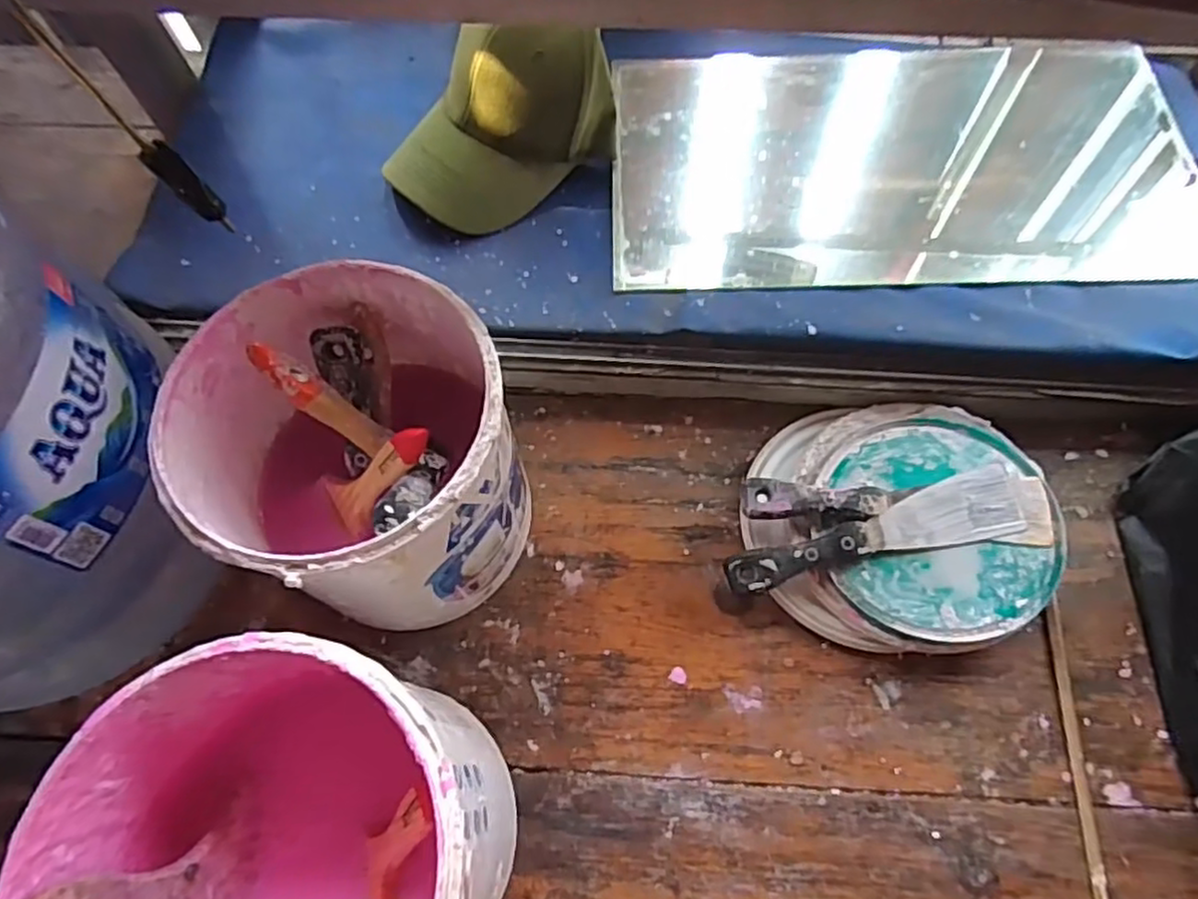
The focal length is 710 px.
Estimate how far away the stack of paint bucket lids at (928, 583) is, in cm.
50.1
